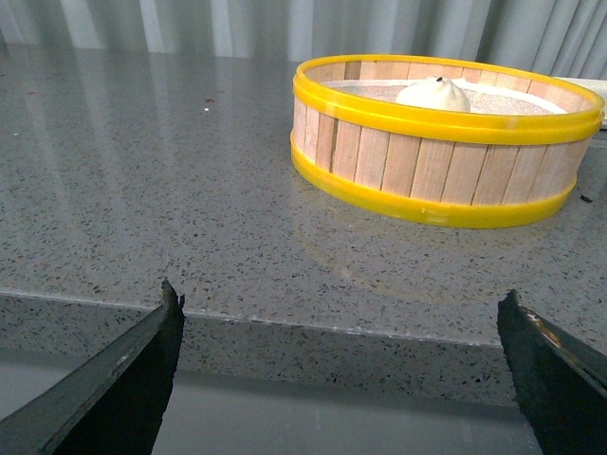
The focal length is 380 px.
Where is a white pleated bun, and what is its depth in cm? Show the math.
Position in the image: (433, 93)
Edge pixels: (402, 89), (466, 96)
Size in pixels = sqrt((466 - 402)**2 + (96 - 89)**2) = 64 px
Actual size ~ 4.6 cm
Distance from the camera = focal length * actual size / size in pixels = 380 * 4.6 / 64 = 27.3 cm
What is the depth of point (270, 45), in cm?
73.3
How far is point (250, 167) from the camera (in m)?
0.294
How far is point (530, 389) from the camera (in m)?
0.087
